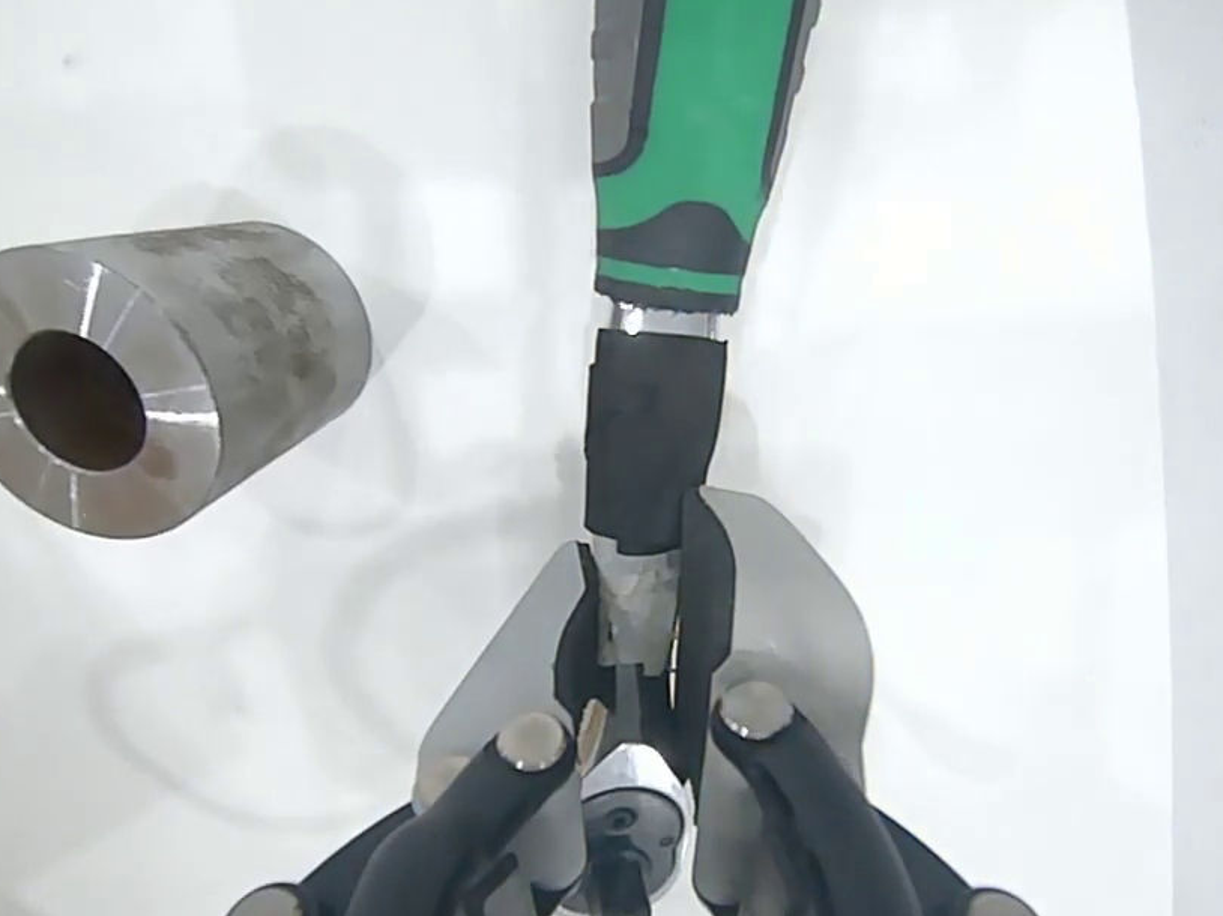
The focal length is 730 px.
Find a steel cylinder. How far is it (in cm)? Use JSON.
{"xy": [152, 376], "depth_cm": 8.7}
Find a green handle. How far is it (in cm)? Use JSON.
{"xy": [715, 21], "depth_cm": 8.4}
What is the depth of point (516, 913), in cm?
8.3
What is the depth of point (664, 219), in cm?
9.6
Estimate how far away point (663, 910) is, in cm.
20.9
